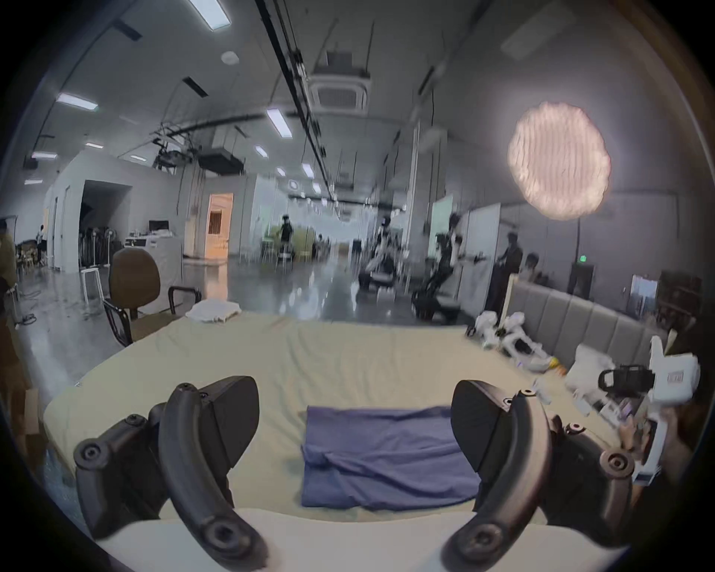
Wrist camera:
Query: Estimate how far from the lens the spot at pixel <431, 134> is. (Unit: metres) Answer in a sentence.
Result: The spot at pixel <431, 134> lies at roughly 3.62 m from the camera.
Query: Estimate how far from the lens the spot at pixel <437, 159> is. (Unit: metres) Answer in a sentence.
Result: The spot at pixel <437, 159> lies at roughly 5.55 m from the camera.
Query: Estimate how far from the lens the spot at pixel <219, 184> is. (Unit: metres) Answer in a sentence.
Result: The spot at pixel <219, 184> lies at roughly 5.79 m from the camera.
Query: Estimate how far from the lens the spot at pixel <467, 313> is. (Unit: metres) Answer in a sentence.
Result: The spot at pixel <467, 313> lies at roughly 3.20 m from the camera.
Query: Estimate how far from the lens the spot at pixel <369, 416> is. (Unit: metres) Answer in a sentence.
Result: The spot at pixel <369, 416> lies at roughly 0.48 m from the camera.
